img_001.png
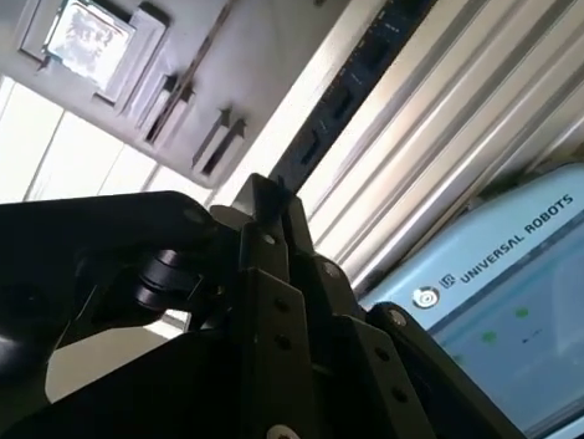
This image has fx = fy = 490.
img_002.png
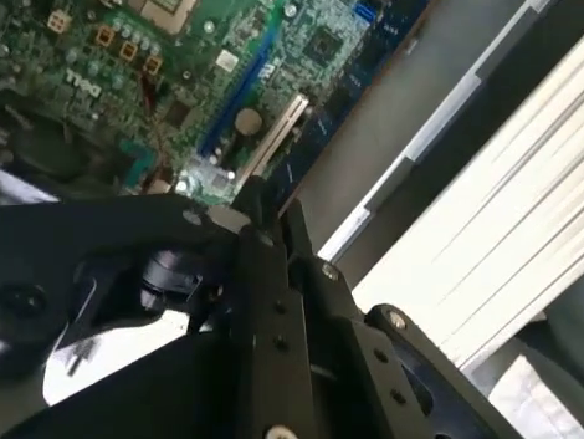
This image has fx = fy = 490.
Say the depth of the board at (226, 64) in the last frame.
35.5 centimeters
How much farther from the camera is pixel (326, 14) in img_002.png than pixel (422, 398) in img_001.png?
24.2 centimeters
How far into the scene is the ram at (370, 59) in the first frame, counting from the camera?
14.6 centimeters
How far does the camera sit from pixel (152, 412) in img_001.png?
6.7 centimeters
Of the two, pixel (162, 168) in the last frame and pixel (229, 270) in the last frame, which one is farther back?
pixel (162, 168) in the last frame
